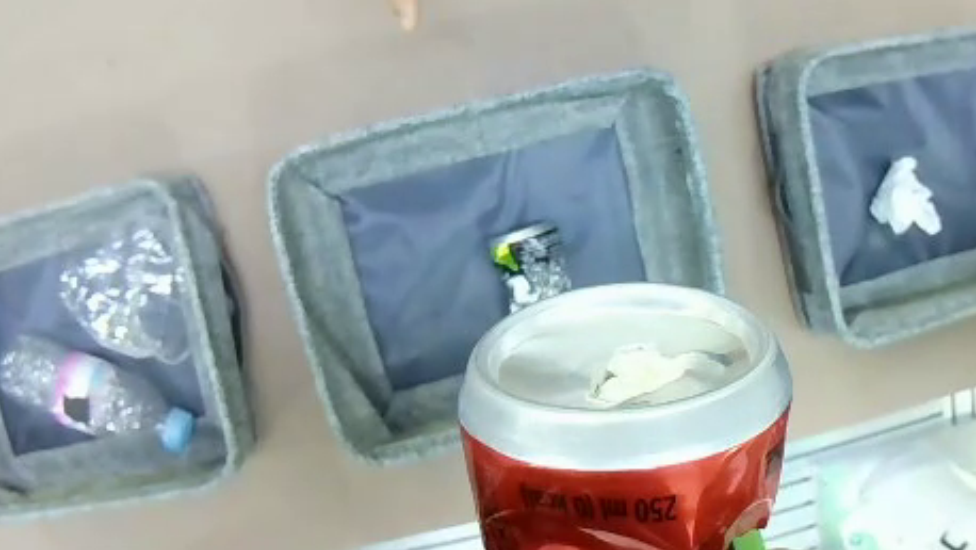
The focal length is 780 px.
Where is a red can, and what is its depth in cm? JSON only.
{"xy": [623, 406], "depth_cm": 11.2}
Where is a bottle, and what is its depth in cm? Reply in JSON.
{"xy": [92, 395], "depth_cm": 49.3}
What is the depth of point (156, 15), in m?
0.502
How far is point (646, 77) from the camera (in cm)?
49.8
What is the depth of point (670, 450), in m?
0.107
